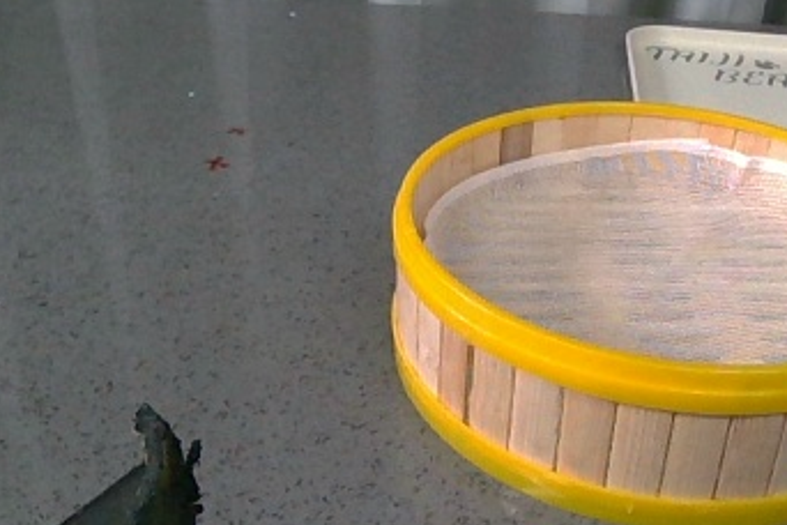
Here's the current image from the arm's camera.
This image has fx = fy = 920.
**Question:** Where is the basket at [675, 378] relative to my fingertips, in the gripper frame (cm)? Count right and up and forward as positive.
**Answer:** +4.8, -9.1, +14.6

